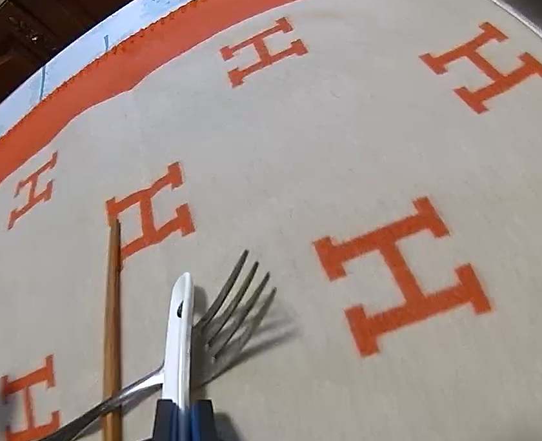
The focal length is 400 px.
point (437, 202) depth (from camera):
5.2 inches.
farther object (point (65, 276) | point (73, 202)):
Point (73, 202).
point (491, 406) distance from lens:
3.7 inches.
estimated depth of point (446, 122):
5.8 inches.
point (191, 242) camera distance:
6.3 inches.
